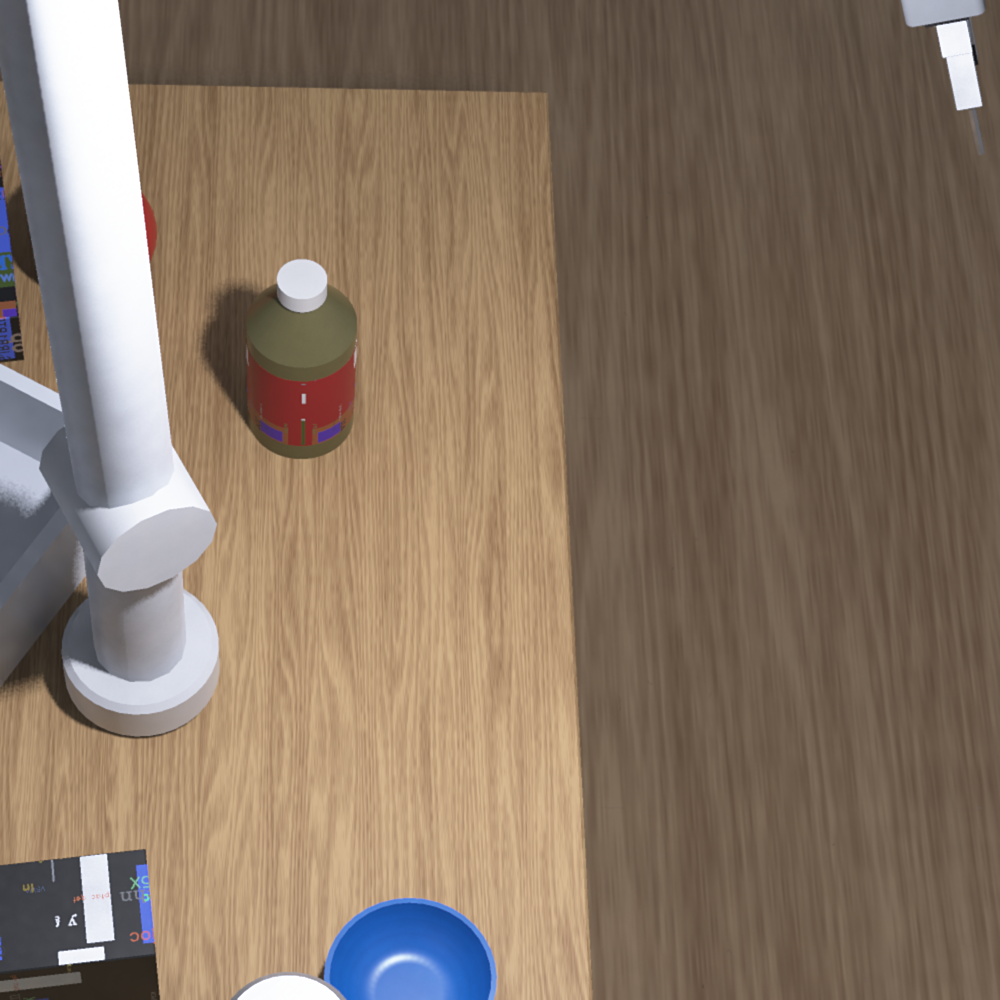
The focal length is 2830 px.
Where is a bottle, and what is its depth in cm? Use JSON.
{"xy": [301, 363], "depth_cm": 171.0}
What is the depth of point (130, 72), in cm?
274.6
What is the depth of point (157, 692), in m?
1.66
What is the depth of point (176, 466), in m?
1.53
